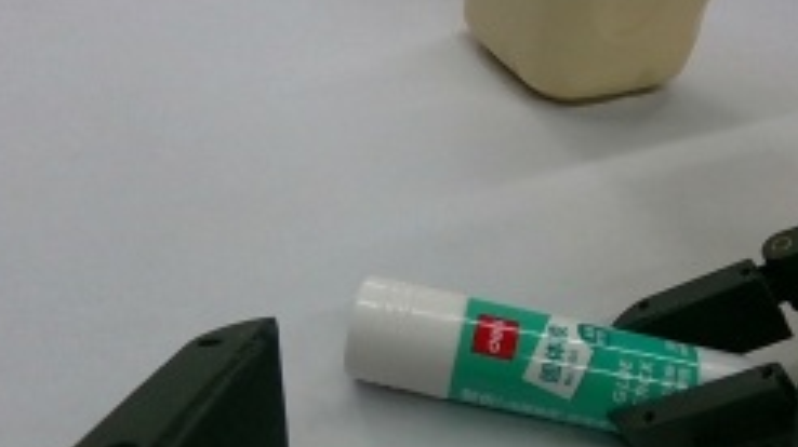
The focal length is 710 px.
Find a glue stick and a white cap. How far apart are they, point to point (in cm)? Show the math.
Glue stick: pixel (442, 344), depth ≈ 16.6 cm
White cap: pixel (407, 315), depth ≈ 16.7 cm
Offset in the image plane ≈ 1.1 cm
Depth offset = 16.7 - 16.6 = 0.1 cm
Straight-line distance = √(offset in the image plane² + depth offset²) = √(1.1² + 0.1²) = 1.1 cm
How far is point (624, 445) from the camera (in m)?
0.178
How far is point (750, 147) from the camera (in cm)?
29.4
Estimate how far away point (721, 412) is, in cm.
14.9
